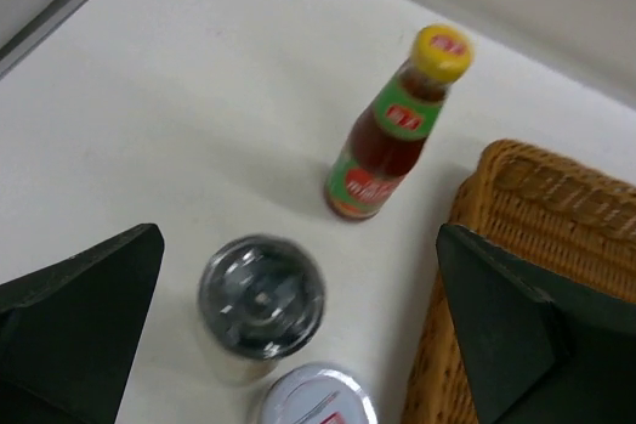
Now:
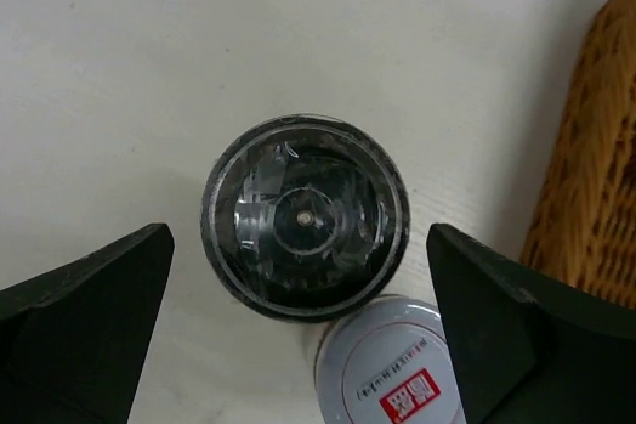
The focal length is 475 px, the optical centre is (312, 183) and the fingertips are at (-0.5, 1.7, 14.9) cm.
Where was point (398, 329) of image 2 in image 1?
[319, 383]
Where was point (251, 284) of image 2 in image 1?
[226, 333]
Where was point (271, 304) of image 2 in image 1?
[238, 346]
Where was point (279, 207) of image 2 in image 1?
[247, 289]
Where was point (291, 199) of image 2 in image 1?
[254, 285]
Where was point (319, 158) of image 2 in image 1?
[272, 261]
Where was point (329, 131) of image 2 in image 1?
[279, 246]
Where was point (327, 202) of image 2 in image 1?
[275, 288]
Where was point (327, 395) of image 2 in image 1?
out of view
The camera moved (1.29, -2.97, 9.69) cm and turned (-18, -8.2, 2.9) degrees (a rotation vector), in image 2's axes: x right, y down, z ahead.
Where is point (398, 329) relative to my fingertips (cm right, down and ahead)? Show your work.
Same point in image 1: (319, 383)
Lens distortion: small
Corrected for the turn = (319, 383) rotated by (18, 8.2, -2.9) degrees = (391, 222)
Parallax in y = 222 - 329 = -107 px
Pixels from centre = 222 - 183 = 39 px
Depth = (focal length * move down - pixels from centre * move ahead) / parallax = (475 * (-2.97) - 39 * 9.69) / (-107) = (-1410.75 - 377.91) / (-107) = -1788.66 / (-107) = 16.7 cm
Right of the camera = (x - centre x) * depth / focal length = (398 - 312) * 16.7 / 475 = 3.0 cm
Down from the camera = (y - centre y) * depth / focal length = (329 - 183) * 16.7 / 475 = 5.1 cm
From the fingertips = (right, down, depth) - fingertips = (3.0, 5.1, 16.7) - (-0.5, 1.7, 14.9) = (3.5, 3.4, 1.8) cm
Between the fingers? no
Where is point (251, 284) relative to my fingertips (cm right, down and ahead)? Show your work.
Same point in image 1: (226, 333)
Lens distortion: small
Corrected for the turn = (226, 333) rotated by (18, 8.2, -2.9) degrees = (301, 180)
Parallax in y = 180 - 284 = -104 px
Pixels from centre = 180 - 183 = -3 px
Depth = (focal length * move down - pixels from centre * move ahead) / parallax = (475 * (-2.97) - (-3) * 9.69) / (-104) = (-1410.75 - (-29.07)) / (-104) = -1381.68 / (-104) = 13.3 cm
Right of the camera = (x - centre x) * depth / focal length = (251 - 312) * 13.3 / 475 = -1.7 cm
Down from the camera = (y - centre y) * depth / focal length = (284 - 183) * 13.3 / 475 = 2.8 cm
From the fingertips = (right, down, depth) - fingertips = (-1.7, 2.8, 13.3) - (-0.5, 1.7, 14.9) = (-1.2, 1.1, -1.6) cm
Between the fingers? yes
